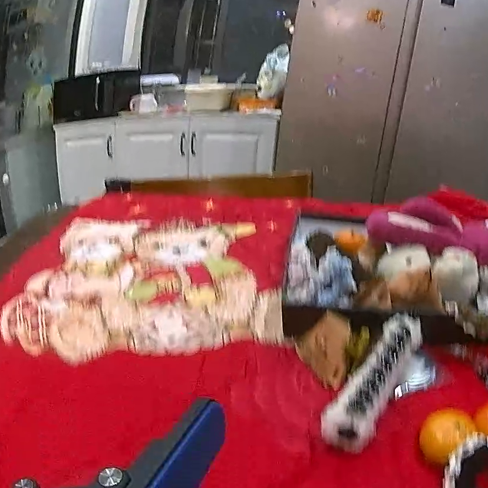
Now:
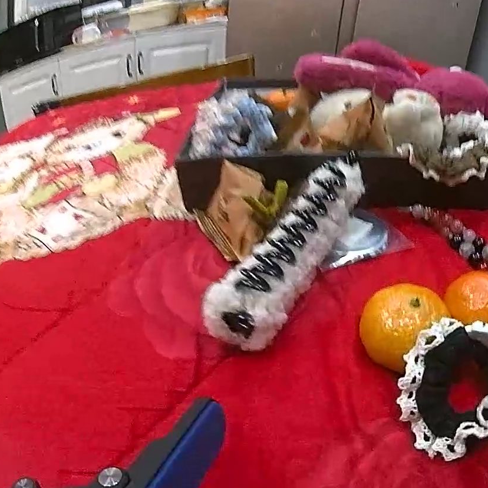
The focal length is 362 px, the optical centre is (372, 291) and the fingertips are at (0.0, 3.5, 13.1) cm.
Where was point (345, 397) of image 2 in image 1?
[409, 481]
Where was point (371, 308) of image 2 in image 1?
[427, 426]
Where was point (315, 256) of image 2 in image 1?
[389, 388]
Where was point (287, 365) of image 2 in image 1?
[372, 462]
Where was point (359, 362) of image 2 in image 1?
[418, 460]
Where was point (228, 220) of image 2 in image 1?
[326, 355]
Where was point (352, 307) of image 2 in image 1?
[413, 424]
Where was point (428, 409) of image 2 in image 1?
out of view
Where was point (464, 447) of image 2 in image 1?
out of view
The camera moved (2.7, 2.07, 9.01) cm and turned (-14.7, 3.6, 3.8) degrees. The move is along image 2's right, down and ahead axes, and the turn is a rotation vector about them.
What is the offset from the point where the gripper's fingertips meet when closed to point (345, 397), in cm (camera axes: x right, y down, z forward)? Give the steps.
Match in image 1: (409, 481)
Lens distortion: too large to triangulate
Depth ≈ 14.0 cm
Right of the camera = (x − centre x) × depth / focal length = (345 − 372) × 14.0 / 362 = -1.0 cm
Down from the camera = (y − centre y) × depth / focal length = (397 − 291) × 14.0 / 362 = 4.1 cm
Offset = (right, down, depth) − fingertips = (-1.0, 4.1, 14.0) − (0.0, 3.5, 13.1) = (-1.0, 0.6, 0.9) cm
Would the fingertips close on that exact spot? maybe
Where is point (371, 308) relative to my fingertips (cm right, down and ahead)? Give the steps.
Match in image 1: (427, 426)
Lens distortion: too large to triangulate
Depth ≈ 15.1 cm
Right of the camera = (x − centre x) × depth / focal length = (371 − 372) × 15.1 / 362 = 0.0 cm
Down from the camera = (y − centre y) × depth / focal length = (308 − 291) × 15.1 / 362 = 0.7 cm
Offset = (right, down, depth) − fingertips = (0.0, 0.7, 15.1) − (0.0, 3.5, 13.1) = (0.0, -2.8, 2.0) cm
Would the fingertips close on that exact spot? no
